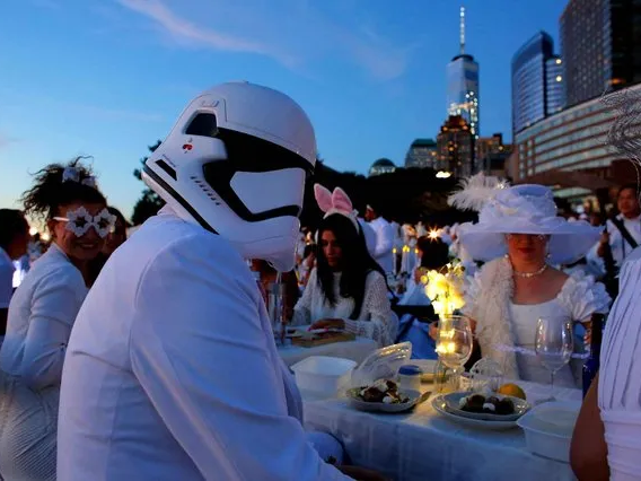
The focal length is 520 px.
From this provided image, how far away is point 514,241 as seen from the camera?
3535 mm

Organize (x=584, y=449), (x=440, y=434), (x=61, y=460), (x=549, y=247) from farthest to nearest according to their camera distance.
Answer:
(x=549, y=247)
(x=440, y=434)
(x=584, y=449)
(x=61, y=460)

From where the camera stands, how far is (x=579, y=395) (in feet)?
7.87

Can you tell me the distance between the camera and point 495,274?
3.55 metres

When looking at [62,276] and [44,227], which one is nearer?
[62,276]

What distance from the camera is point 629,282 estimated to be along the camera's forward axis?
129 centimetres

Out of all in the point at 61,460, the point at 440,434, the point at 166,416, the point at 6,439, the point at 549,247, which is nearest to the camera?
the point at 166,416

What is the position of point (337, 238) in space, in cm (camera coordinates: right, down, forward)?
(15, -1, 445)

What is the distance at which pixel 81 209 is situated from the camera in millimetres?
2947

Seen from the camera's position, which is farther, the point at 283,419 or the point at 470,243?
the point at 470,243

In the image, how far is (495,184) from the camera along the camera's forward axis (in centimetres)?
447

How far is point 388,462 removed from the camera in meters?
1.99

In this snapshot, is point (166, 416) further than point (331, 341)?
No

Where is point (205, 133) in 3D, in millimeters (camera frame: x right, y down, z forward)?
(-250, -233, 1142)

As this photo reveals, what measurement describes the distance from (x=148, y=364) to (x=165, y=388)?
5 centimetres

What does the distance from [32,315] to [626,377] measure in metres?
2.32

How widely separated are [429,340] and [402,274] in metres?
5.27

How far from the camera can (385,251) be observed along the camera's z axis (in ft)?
31.3

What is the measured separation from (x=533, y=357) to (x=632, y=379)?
211cm

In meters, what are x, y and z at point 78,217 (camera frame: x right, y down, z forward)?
(-1.36, -0.13, 2.92)

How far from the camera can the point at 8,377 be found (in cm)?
241

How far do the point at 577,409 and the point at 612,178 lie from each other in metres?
21.2

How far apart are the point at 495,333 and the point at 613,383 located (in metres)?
2.17
